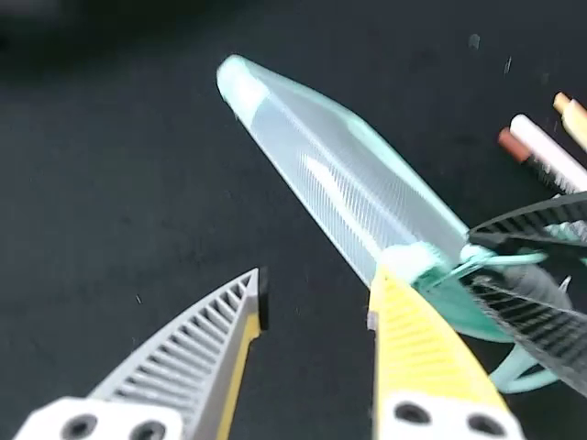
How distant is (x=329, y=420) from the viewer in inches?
10.69

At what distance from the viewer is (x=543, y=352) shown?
0.409ft

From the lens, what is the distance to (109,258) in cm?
34.3

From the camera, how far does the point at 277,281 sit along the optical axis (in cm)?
31.3

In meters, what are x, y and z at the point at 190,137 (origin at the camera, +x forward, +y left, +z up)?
(0.384, 0.086, 0.070)

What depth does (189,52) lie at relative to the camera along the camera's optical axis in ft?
1.415

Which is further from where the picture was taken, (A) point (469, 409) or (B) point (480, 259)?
(B) point (480, 259)

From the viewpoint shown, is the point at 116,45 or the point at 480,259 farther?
the point at 116,45

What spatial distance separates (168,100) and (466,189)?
0.282 metres

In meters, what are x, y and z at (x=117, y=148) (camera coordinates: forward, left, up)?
(0.390, 0.155, 0.061)

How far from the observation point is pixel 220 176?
0.361 m

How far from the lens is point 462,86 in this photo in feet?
1.210

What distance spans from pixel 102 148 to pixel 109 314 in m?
0.161

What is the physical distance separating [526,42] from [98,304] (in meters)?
0.433

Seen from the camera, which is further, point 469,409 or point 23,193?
point 23,193

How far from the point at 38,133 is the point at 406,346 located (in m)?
0.436

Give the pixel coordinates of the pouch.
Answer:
(330, 183)

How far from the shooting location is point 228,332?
0.327 feet
